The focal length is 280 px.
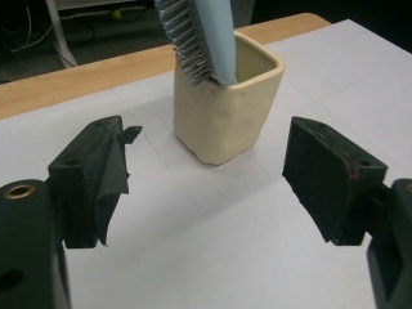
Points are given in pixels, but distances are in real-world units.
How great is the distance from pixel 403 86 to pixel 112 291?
1.673 feet

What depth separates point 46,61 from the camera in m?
1.515

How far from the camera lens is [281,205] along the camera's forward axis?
0.287 metres

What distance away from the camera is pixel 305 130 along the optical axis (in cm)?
9.9

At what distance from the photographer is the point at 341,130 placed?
0.374 m

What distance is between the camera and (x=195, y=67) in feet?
0.637

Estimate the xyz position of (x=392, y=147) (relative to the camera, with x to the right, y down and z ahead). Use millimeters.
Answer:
(236, -9, 364)

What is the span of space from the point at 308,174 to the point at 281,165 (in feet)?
0.750

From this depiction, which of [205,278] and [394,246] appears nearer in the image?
[394,246]

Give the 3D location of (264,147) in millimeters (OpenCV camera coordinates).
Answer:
(69, -8, 336)

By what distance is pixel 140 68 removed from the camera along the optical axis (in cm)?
43.9

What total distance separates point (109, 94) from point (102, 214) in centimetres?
30.8

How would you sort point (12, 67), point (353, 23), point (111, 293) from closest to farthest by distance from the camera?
1. point (111, 293)
2. point (353, 23)
3. point (12, 67)

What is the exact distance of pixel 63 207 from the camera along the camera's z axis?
2.94 inches

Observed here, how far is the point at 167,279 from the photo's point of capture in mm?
225

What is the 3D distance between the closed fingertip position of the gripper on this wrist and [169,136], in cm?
22.6

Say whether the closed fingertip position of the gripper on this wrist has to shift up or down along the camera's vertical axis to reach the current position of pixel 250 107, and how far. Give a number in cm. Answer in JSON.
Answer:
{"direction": "up", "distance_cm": 3.7}

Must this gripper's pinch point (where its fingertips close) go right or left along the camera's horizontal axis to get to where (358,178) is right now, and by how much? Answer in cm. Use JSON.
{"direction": "right", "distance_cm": 4.2}

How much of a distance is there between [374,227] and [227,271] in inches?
7.05

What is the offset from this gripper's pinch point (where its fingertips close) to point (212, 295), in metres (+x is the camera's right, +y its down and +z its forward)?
(0.005, 0.117, 0.115)

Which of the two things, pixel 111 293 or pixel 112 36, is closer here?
pixel 111 293

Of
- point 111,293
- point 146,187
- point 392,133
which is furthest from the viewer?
point 392,133

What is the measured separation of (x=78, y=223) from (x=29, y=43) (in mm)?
1890

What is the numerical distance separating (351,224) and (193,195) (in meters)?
0.207

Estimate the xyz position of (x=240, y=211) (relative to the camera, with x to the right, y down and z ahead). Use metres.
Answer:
(0.033, 0.056, 0.275)

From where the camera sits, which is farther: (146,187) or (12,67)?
(12,67)

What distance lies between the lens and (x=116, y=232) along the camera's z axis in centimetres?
24.5
